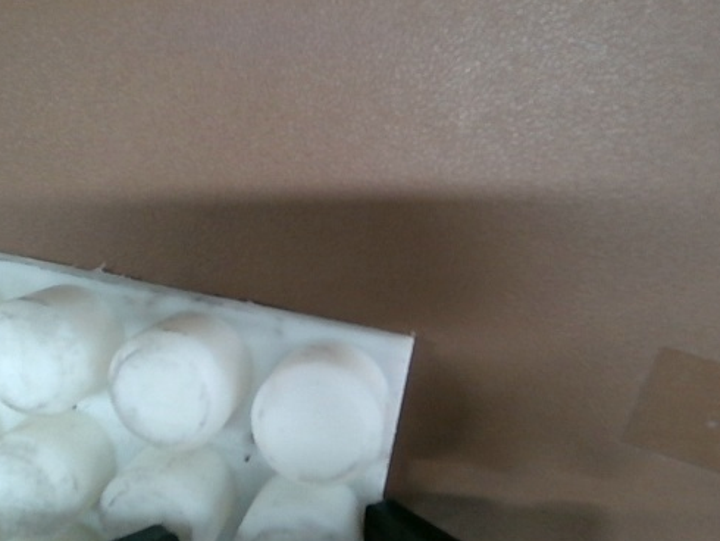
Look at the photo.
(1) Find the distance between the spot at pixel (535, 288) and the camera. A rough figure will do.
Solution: 13cm
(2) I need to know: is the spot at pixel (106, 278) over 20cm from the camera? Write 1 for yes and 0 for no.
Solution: 0
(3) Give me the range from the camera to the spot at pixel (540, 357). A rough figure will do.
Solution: 13cm
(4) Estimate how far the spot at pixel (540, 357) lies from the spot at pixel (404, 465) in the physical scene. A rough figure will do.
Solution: 4cm
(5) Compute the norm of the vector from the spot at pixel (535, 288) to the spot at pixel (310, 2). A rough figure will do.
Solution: 8cm
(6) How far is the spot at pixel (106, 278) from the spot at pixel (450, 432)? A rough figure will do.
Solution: 10cm
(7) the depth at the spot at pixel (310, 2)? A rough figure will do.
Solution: 13cm
